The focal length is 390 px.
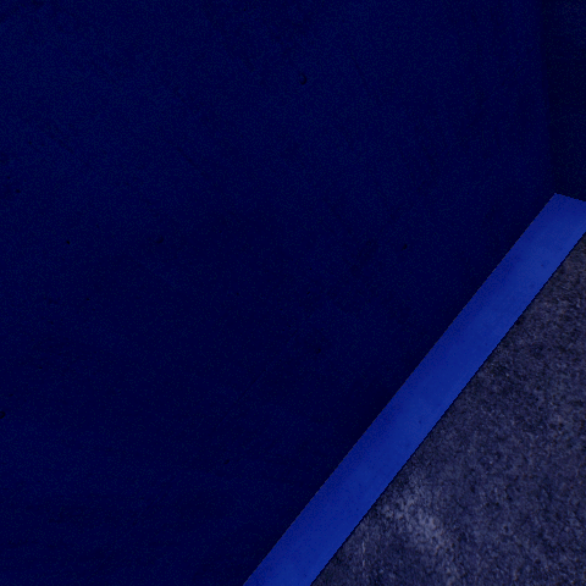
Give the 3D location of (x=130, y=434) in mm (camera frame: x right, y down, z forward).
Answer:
(-907, 795, 2345)

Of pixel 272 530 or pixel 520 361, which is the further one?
pixel 272 530

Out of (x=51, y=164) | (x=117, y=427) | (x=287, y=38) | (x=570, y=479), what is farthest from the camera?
(x=570, y=479)

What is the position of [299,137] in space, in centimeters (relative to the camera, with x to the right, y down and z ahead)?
(4, -82, 203)

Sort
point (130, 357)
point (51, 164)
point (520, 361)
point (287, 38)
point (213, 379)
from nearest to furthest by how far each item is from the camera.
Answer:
1. point (51, 164)
2. point (287, 38)
3. point (130, 357)
4. point (213, 379)
5. point (520, 361)

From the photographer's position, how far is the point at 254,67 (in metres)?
1.75

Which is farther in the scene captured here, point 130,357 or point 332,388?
point 332,388

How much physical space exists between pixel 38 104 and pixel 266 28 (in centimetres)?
95

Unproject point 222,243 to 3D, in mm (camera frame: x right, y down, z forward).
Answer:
(-355, -262, 2085)

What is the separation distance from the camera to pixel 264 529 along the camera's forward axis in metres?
3.73

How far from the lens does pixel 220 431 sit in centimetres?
276

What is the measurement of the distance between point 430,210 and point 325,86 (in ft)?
4.50

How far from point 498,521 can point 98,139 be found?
12.3ft

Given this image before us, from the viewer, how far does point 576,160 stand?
11.2 ft

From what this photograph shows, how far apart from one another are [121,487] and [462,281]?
3.22m

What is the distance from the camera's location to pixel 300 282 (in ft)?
8.28

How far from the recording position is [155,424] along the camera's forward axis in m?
2.42

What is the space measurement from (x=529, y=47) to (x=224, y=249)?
8.84 ft

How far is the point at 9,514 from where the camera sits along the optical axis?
217 centimetres

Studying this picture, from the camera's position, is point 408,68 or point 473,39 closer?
point 408,68

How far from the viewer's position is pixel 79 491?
2.34m

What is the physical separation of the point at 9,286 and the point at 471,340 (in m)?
3.66

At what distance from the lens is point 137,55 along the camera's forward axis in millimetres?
1514
